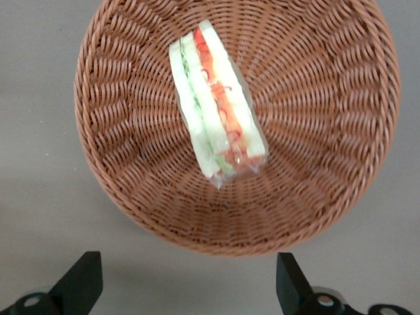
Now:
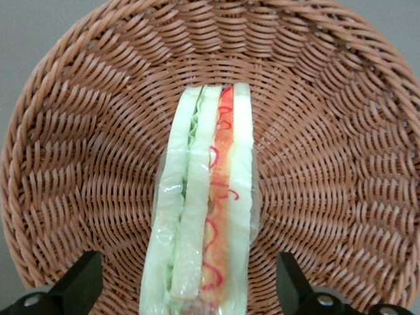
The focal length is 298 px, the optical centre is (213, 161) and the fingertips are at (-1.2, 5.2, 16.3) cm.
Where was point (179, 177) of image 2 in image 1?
[191, 97]
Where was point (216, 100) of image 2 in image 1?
[192, 41]
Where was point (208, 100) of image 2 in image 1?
[187, 44]
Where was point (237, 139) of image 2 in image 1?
[215, 56]
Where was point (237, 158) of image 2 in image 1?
[220, 66]
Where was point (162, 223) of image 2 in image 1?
[192, 126]
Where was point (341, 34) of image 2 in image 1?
out of view
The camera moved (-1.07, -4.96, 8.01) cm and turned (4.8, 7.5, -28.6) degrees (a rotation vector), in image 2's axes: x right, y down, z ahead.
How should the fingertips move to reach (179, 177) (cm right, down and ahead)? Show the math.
Match in image 1: (191, 97)
Lens distortion: small
Without the rotation = (191, 97) rotated by (-4.8, -7.5, 28.6) degrees = (181, 109)
Disparity in y = 109 - 177 = -68 px
Pixels from centre = 109 - 161 = -52 px
Depth = (focal length * move down - pixels from centre * move ahead) / disparity = (298 * (-4.96) - (-52) * 8.01) / (-68) = (-1478.08 - (-416.52)) / (-68) = -1061.56 / (-68) = 15.6 cm
Right of the camera = (x - centre x) * depth / focal length = (179 - 213) * 15.6 / 298 = -1.8 cm
Down from the camera = (y - centre y) * depth / focal length = (177 - 161) * 15.6 / 298 = 0.8 cm
Offset = (right, down, depth) - fingertips = (-1.8, 0.8, 15.6) - (-1.2, 5.2, 16.3) = (-0.6, -4.4, -0.7) cm
Would closing now pinch that exact spot? no
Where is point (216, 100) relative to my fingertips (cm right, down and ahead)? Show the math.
Match in image 1: (192, 41)
Lens distortion: small
Without the rotation = (192, 41) rotated by (-4.8, -7.5, 28.6) degrees = (208, 63)
Disparity in y = 63 - 100 = -37 px
Pixels from centre = 63 - 161 = -98 px
Depth = (focal length * move down - pixels from centre * move ahead) / disparity = (298 * (-4.96) - (-98) * 8.01) / (-37) = (-1478.08 - (-784.98)) / (-37) = -693.1 / (-37) = 18.7 cm
Right of the camera = (x - centre x) * depth / focal length = (216 - 213) * 18.7 / 298 = 0.2 cm
Down from the camera = (y - centre y) * depth / focal length = (100 - 161) * 18.7 / 298 = -3.8 cm
Offset = (right, down, depth) - fingertips = (0.2, -3.8, 18.7) - (-1.2, 5.2, 16.3) = (1.4, -9.0, 2.4) cm
Would closing now pinch that exact spot? no
